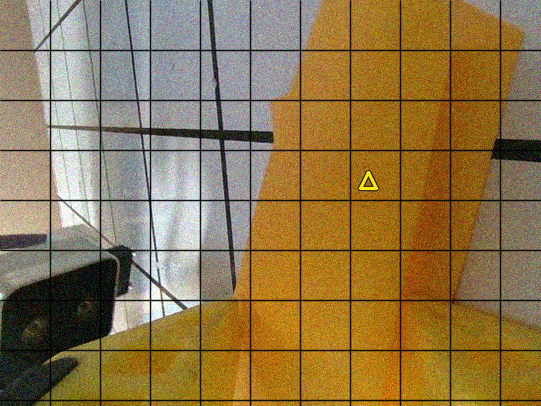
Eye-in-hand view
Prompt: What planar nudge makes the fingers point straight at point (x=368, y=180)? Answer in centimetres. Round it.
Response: 1 centimeter to the right and 4 centimeters up

